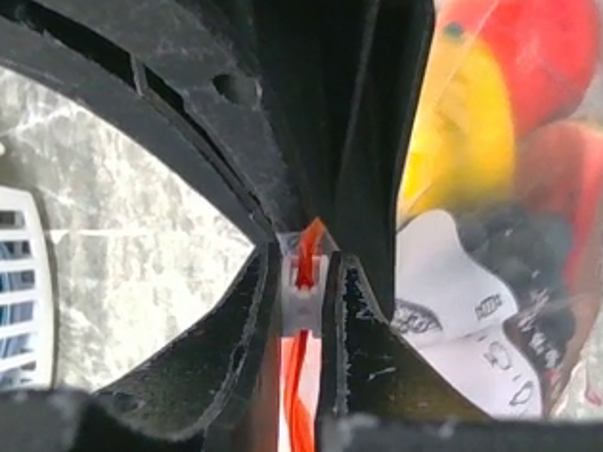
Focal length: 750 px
[request] Depth estimate for the point at (236,357), please.
[reply] The depth is 9.3 cm.
[request] Distance from the point at (23,0) to the point at (190,205)?
[reply] Looks like 42.6 cm.
[request] What is the depth value of the point at (77,282)?
[reply] 57.3 cm.
[request] What's the distance between the point at (370,362) and the point at (236,357)?
[reply] roughly 1.6 cm
